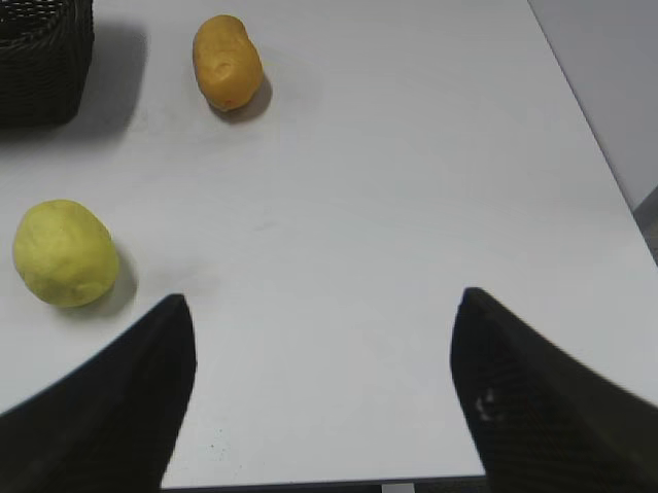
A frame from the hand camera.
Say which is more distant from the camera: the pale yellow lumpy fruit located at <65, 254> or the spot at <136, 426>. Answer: Looks like the pale yellow lumpy fruit located at <65, 254>.
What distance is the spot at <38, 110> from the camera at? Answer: Approximately 0.432 meters.
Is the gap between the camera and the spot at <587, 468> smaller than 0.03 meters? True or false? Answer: False
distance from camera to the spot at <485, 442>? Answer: 0.105 meters from the camera.
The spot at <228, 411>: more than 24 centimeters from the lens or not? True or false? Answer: True
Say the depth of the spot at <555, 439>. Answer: Somewhere near 0.075 meters.
